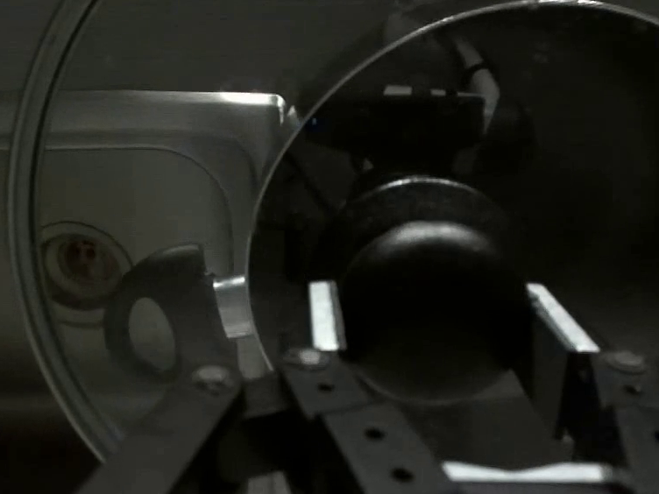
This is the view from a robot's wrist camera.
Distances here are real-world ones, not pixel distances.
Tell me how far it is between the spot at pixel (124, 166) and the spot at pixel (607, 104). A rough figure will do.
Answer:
30 centimetres.
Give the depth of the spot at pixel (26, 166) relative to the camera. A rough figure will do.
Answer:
21 centimetres.
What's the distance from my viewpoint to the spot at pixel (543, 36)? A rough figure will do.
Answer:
20 centimetres.
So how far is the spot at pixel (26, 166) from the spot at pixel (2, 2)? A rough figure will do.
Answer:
20 centimetres.
